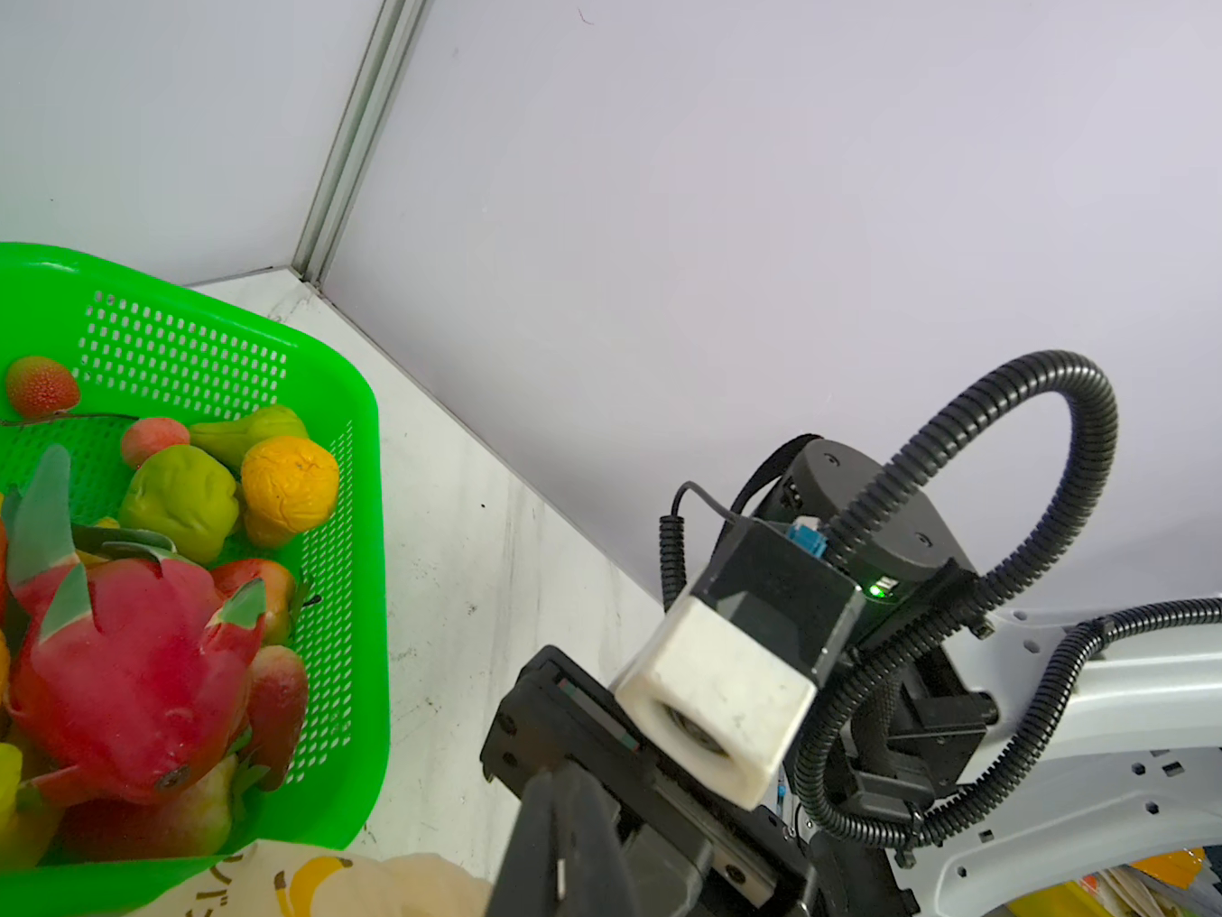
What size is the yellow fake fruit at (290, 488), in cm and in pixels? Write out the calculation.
True size ≈ 6.4 cm
Opposite edges: (286, 436), (294, 534)
Size in pixels = √((294 - 286)² + (534 - 436)²) = 98 px
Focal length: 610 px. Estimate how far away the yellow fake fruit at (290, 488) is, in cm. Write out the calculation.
Distance = focal length × true size / size in pixels = 610 × 6.4 / 98 = 39.8 cm
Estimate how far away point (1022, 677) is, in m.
0.257
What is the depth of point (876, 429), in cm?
62.5
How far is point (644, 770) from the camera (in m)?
0.179
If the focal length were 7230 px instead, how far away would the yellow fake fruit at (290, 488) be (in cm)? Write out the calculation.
Distance = focal length × true size / size in pixels = 7230 × 6.4 / 98 = 472.2 cm
